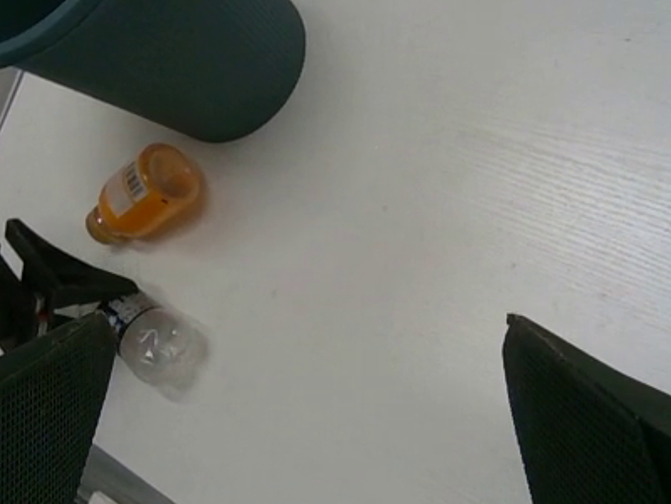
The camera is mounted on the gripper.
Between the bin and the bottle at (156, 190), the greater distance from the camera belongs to the bottle.
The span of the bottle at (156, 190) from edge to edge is 6.9 cm.
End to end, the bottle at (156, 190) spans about 12.3 cm.
